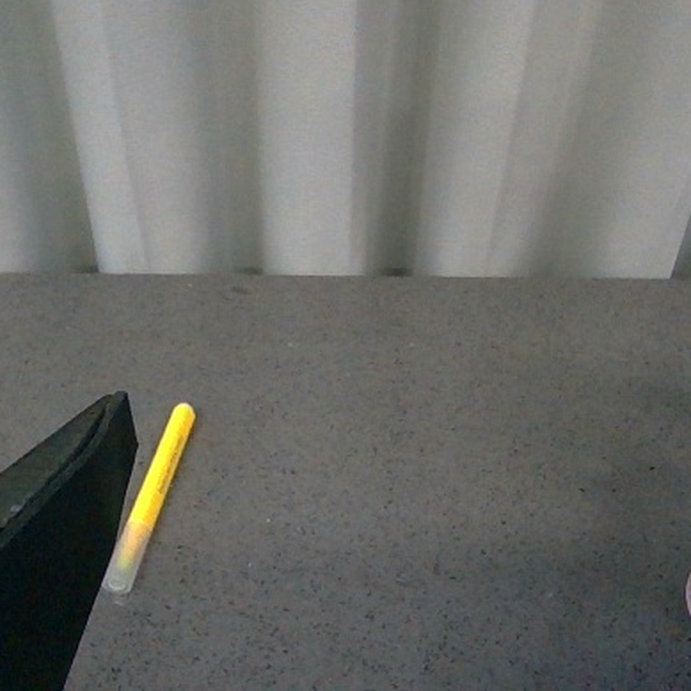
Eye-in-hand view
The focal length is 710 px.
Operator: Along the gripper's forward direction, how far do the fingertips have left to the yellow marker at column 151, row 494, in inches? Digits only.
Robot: 8.4
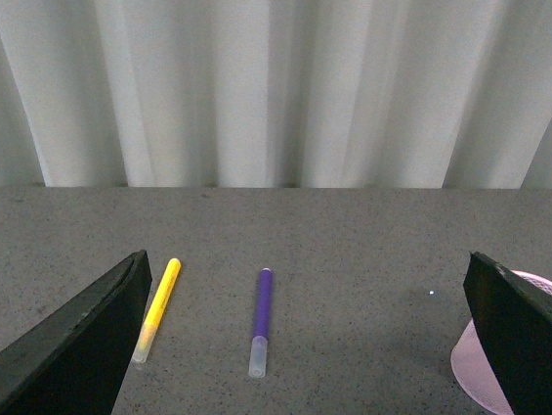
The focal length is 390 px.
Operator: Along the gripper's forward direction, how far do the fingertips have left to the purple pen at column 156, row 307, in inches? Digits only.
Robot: 8.4
